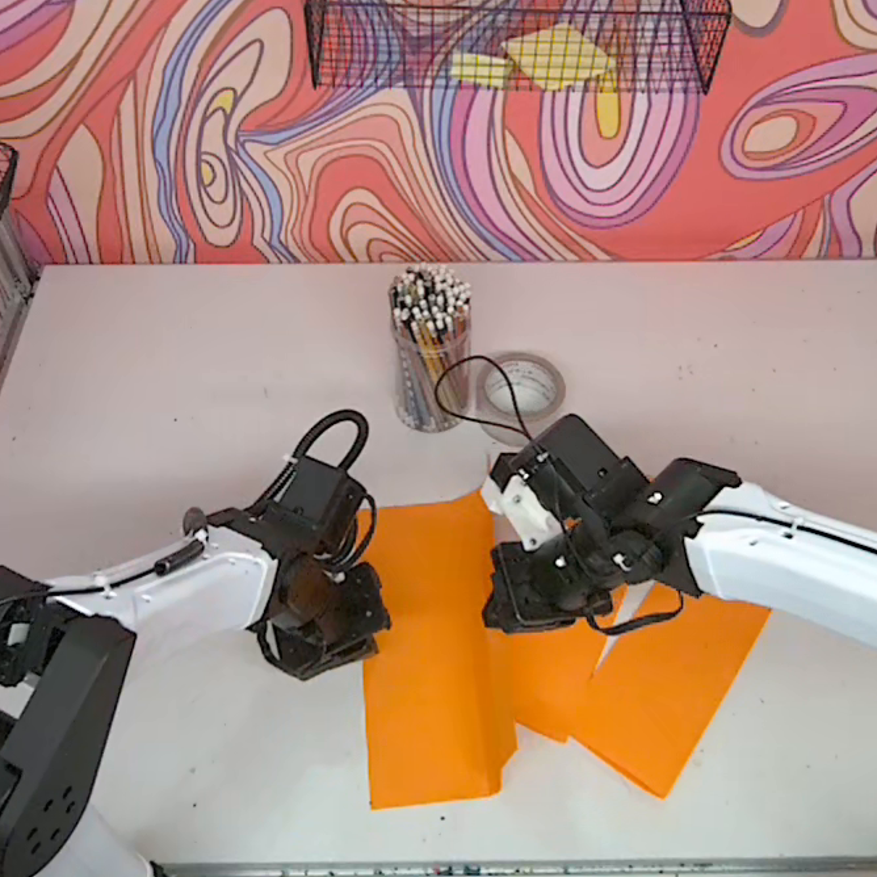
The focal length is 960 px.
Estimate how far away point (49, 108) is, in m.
1.091
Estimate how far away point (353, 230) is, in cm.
123.2
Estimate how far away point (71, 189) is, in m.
1.174
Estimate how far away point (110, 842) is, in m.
0.594
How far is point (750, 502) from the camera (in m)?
0.598
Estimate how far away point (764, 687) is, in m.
0.893
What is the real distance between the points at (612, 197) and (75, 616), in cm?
87.7
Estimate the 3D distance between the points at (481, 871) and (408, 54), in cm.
80.1
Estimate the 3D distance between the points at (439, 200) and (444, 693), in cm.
59.7
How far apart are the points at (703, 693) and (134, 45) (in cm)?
87.2
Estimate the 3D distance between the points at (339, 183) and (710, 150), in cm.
44.8
